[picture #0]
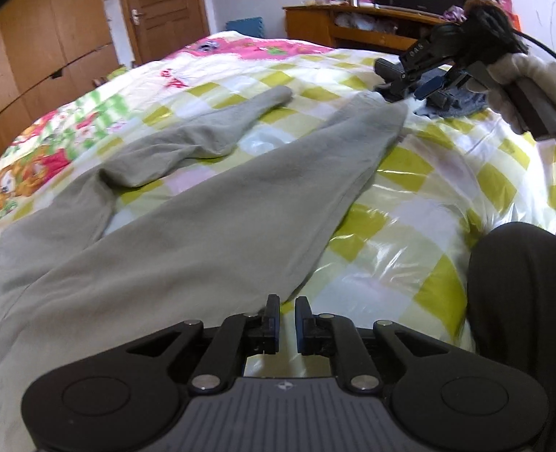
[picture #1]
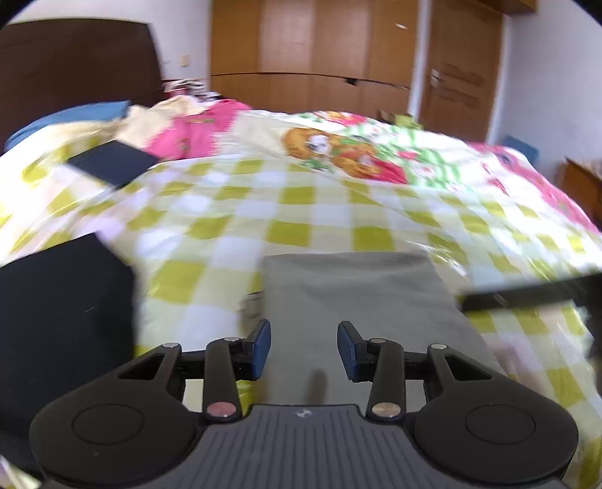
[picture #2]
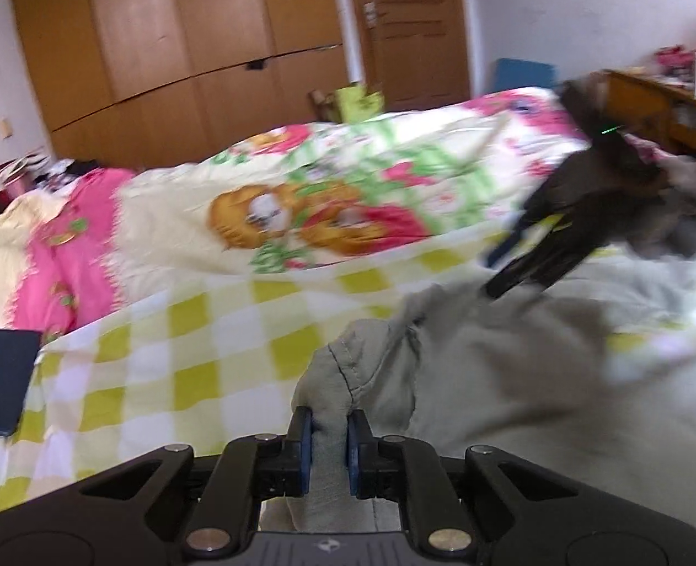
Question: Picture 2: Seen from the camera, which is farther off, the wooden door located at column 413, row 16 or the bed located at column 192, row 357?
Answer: the wooden door

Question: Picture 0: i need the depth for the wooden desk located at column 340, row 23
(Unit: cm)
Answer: 112.3 centimeters

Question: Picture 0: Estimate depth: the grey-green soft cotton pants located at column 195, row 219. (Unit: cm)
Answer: 23.5 centimeters

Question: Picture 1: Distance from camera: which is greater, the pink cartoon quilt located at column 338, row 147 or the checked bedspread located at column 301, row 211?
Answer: the pink cartoon quilt

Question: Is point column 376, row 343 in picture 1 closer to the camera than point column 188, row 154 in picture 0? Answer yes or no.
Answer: yes

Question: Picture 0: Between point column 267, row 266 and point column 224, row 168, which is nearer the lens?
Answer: point column 267, row 266

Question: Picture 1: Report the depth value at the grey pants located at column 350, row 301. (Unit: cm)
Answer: 23.7 centimeters

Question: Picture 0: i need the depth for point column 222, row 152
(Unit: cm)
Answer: 33.5 centimeters

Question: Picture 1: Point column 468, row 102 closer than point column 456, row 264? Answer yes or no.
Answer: no

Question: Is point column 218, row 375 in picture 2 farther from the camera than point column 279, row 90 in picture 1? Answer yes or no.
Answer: no

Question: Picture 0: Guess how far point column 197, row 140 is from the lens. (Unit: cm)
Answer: 35.0 centimeters

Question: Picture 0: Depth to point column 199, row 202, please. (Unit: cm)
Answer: 24.2 centimeters

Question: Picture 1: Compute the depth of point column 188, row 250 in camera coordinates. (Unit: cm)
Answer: 32.0 centimeters

